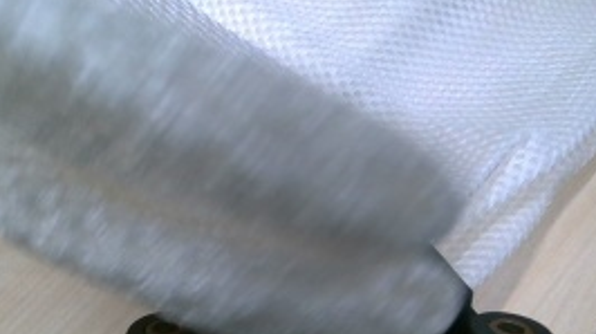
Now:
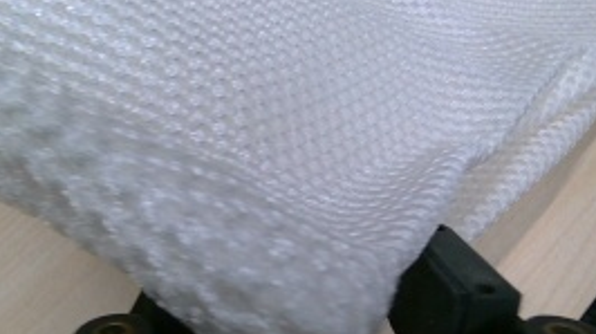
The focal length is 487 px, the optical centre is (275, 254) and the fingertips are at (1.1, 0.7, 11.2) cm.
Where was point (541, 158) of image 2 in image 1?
[492, 251]
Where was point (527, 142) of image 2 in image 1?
[476, 237]
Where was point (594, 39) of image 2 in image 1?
[541, 124]
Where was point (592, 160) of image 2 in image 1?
[555, 237]
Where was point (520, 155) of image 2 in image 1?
[470, 251]
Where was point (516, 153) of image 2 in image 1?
[465, 249]
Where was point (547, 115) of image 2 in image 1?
[496, 204]
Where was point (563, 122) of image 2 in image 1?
[512, 215]
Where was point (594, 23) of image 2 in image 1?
[542, 107]
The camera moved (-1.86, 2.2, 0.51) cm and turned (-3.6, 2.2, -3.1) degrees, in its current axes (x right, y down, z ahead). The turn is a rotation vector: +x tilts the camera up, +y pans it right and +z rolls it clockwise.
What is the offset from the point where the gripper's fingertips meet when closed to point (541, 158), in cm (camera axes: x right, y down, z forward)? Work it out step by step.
Same point in image 1: (492, 251)
Lens distortion: small
Without the rotation = (492, 251) rotated by (3.6, -2.2, 3.1) degrees = (471, 232)
Parallax in y = 232 - 158 = 74 px
Pixels from centre = 232 - 254 = -22 px
Depth = (focal length * move down - pixels from centre * move ahead) / parallax = (487 * 2.2 - (-22) * 0.51) / 74 = (1071.4 - (-11.22)) / 74 = 1082.62 / 74 = 14.6 cm
Right of the camera = (x - centre x) * depth / focal length = (541 - 275) * 14.6 / 487 = 8.0 cm
Down from the camera = (y - centre y) * depth / focal length = (158 - 254) * 14.6 / 487 = -2.9 cm
Offset = (right, down, depth) - fingertips = (8.0, -2.9, 14.6) - (1.1, 0.7, 11.2) = (6.9, -3.6, 3.4) cm
Between the fingers? no
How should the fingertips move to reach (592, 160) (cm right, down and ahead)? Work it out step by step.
Same point in image 1: (555, 237)
Lens distortion: small
Without the rotation = (555, 237) rotated by (3.6, -2.2, 3.1) degrees = (533, 221)
Parallax in y = 221 - 160 = 61 px
Pixels from centre = 221 - 254 = -33 px
Depth = (focal length * move down - pixels from centre * move ahead) / parallax = (487 * 2.2 - (-33) * 0.51) / 61 = (1071.4 - (-16.83)) / 61 = 1088.23 / 61 = 17.8 cm
Right of the camera ≈ 11.7 cm
Down from the camera ≈ -3.5 cm
Offset = (right, down, depth) - fingertips = (11.7, -3.5, 17.8) - (1.1, 0.7, 11.2) = (10.6, -4.2, 6.6) cm
Between the fingers? no
